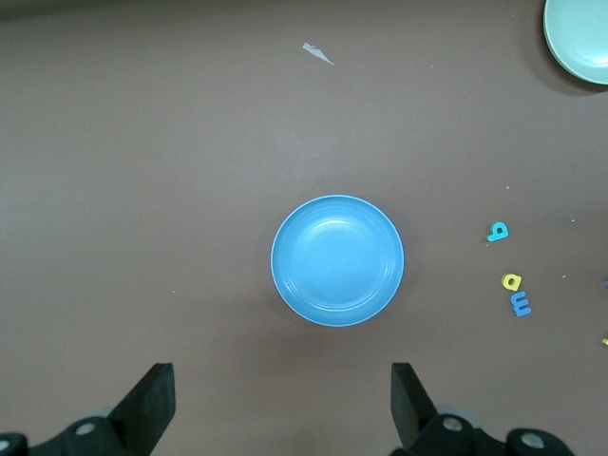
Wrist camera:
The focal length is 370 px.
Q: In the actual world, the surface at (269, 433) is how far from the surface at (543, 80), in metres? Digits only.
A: 0.695
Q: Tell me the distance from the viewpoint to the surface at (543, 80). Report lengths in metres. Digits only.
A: 0.545
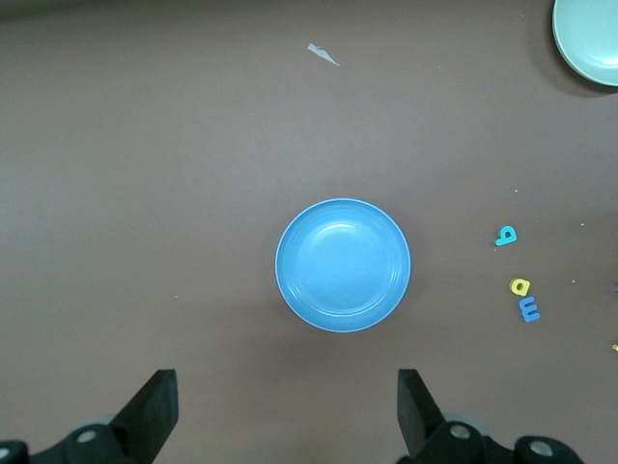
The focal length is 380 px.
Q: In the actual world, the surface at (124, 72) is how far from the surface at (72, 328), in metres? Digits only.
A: 0.406
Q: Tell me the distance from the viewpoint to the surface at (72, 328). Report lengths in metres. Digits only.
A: 0.589
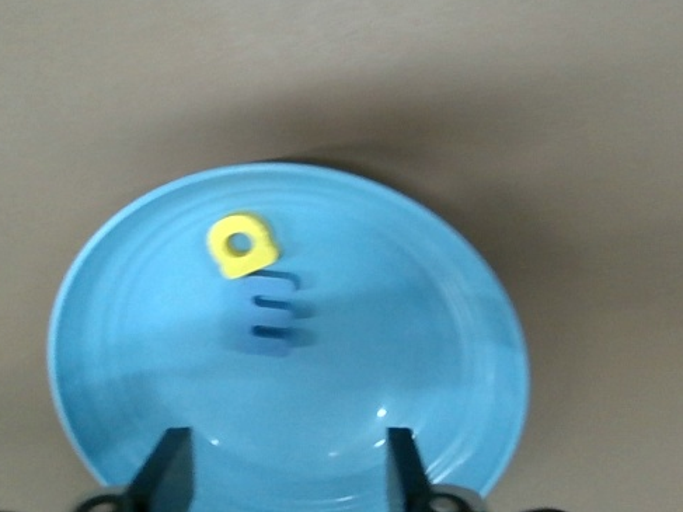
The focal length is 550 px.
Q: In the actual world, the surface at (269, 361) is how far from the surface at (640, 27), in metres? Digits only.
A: 0.194
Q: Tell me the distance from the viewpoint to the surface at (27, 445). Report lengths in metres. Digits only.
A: 0.270
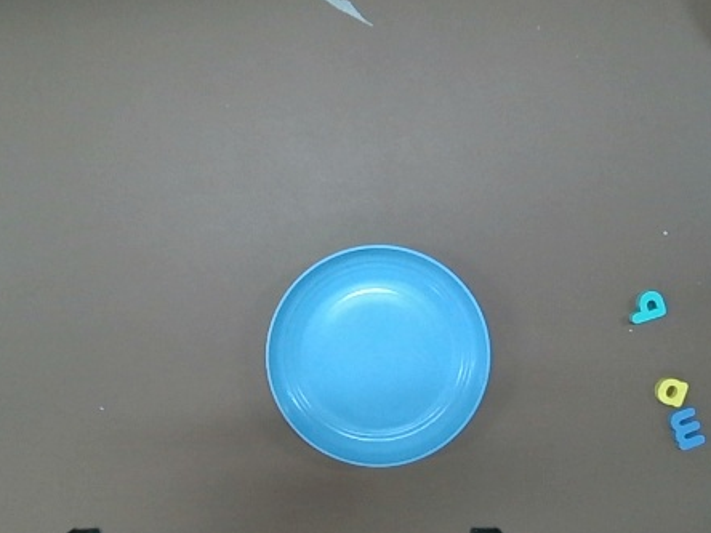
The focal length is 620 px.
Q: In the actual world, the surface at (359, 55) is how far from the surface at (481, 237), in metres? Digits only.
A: 0.196
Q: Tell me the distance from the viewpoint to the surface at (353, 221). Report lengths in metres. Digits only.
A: 0.568
